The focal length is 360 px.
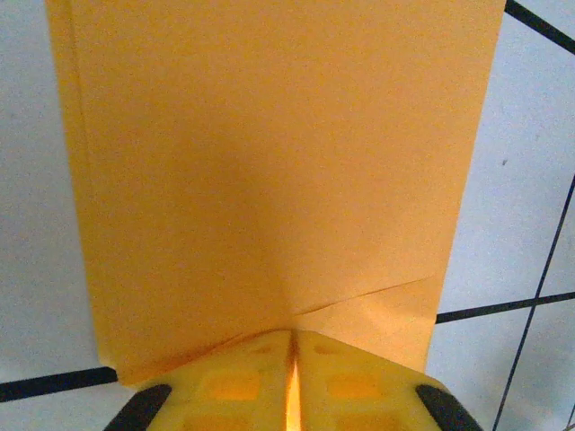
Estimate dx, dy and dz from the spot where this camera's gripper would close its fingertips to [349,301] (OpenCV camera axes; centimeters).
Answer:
(1.6, -1.1, 0.6)

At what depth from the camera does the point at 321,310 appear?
9.5 centimetres

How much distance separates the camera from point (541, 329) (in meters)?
0.17

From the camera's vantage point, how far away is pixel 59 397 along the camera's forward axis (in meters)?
0.07

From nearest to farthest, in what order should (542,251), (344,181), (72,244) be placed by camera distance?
(72,244)
(344,181)
(542,251)

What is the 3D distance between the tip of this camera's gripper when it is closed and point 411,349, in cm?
5.1

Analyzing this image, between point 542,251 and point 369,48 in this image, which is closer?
point 369,48

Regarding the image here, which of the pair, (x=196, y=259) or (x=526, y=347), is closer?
(x=196, y=259)

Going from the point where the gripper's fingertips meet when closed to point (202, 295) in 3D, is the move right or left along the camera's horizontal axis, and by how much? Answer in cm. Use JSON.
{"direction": "left", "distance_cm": 1.9}

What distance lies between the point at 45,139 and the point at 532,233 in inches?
6.46

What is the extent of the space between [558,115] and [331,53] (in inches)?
4.12

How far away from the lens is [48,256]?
61 millimetres

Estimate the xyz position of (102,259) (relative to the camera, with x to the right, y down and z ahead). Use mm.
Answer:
(-34, 8, 65)

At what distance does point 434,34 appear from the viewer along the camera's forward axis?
0.296 ft

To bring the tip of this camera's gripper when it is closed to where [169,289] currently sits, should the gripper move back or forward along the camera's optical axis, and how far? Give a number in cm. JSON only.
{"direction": "back", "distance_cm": 2.1}

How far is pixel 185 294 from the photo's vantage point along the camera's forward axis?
0.07 m

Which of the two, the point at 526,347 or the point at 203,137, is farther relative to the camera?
the point at 526,347

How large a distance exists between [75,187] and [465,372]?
155mm

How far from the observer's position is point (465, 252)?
0.12 m

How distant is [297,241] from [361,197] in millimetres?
21

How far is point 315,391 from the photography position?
62mm

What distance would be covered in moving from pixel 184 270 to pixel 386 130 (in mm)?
60

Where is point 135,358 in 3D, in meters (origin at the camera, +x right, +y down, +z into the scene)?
(-0.031, 0.029, 0.073)

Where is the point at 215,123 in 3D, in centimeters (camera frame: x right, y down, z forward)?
(-1.4, -1.8, 6.9)

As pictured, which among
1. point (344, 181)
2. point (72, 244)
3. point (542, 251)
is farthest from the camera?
point (542, 251)

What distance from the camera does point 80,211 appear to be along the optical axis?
0.203ft

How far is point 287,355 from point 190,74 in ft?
0.20
